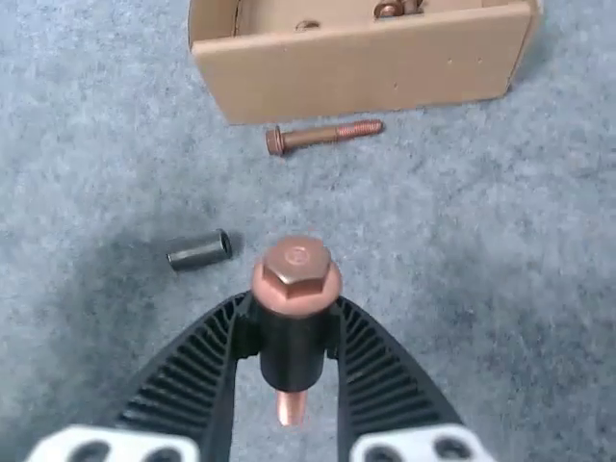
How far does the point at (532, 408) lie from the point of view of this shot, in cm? 21.2
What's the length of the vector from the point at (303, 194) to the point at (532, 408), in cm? 17.1
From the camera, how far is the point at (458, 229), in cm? 25.2
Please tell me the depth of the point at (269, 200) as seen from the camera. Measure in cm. 28.0
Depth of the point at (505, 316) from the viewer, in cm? 23.0
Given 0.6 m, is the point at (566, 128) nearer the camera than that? yep
